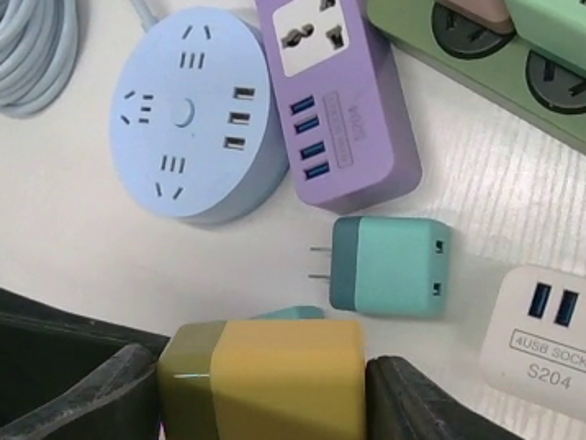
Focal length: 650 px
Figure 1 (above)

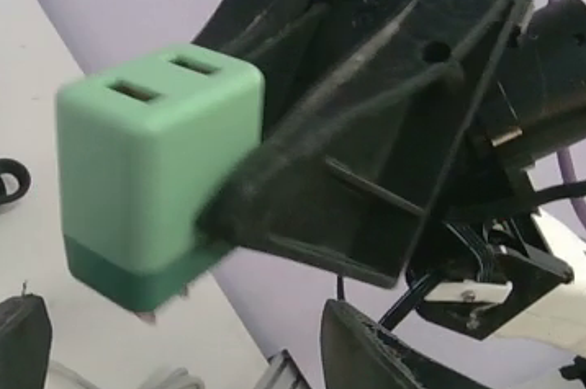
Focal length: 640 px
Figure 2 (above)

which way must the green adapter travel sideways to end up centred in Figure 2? right
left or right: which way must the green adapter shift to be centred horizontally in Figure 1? left
